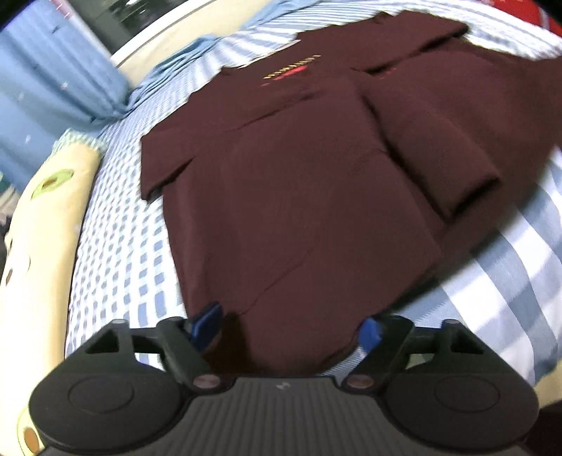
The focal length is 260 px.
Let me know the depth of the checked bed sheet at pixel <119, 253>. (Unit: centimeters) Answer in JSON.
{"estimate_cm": 30.6}
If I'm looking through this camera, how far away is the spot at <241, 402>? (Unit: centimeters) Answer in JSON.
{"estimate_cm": 5.1}
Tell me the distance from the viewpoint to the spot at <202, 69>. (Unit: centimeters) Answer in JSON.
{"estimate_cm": 68.5}
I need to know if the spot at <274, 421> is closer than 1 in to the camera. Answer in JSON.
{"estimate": false}
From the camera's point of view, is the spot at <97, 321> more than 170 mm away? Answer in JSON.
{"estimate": true}
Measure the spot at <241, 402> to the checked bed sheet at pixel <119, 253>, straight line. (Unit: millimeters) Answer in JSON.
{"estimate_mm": 336}
